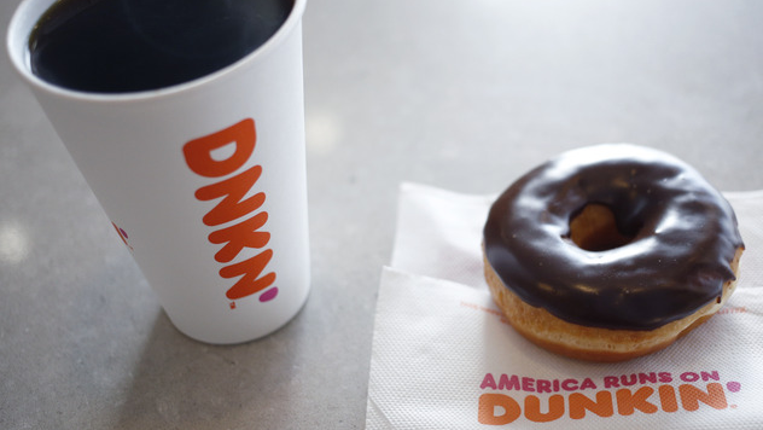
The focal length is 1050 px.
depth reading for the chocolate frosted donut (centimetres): 35
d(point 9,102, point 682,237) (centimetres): 32
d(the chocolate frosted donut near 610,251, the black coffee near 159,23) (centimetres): 16
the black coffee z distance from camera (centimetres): 32
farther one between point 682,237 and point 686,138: point 686,138
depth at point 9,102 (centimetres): 49
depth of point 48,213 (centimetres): 44
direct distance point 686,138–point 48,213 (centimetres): 27
